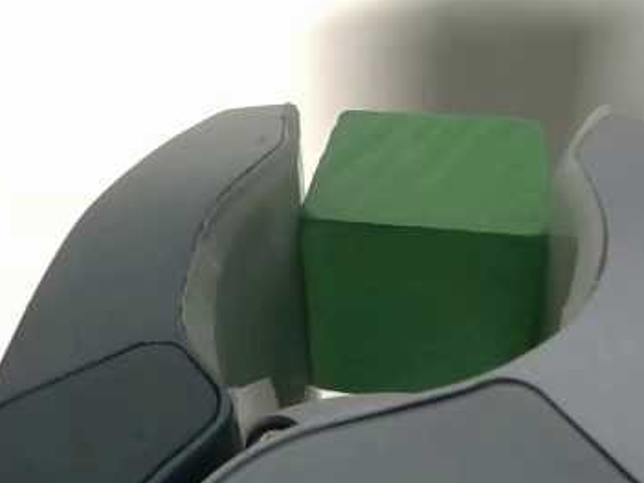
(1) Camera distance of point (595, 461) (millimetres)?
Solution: 58 mm
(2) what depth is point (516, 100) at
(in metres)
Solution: 0.210 m
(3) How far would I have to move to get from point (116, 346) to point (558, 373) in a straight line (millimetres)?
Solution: 43 mm
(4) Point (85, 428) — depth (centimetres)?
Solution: 6.8 cm
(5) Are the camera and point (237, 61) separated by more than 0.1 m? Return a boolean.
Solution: True
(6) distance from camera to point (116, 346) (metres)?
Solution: 0.075 m
